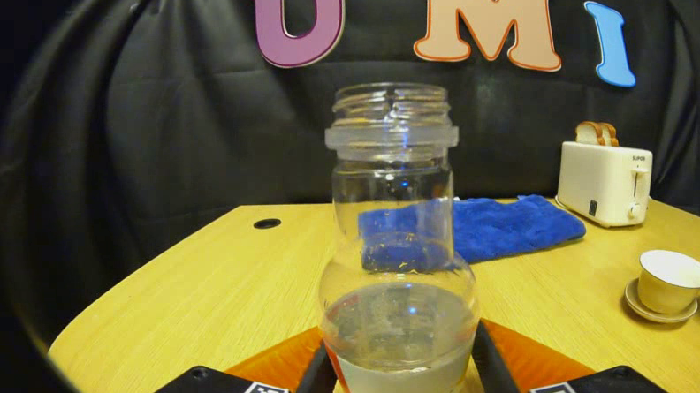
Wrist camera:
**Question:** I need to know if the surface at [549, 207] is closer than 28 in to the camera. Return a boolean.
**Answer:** True

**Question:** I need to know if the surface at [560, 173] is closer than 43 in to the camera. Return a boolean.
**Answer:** True

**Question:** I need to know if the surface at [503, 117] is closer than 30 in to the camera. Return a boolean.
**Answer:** True

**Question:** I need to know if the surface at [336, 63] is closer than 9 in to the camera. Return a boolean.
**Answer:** False

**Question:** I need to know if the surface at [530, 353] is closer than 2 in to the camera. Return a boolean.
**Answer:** False

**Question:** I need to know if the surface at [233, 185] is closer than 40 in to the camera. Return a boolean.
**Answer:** True

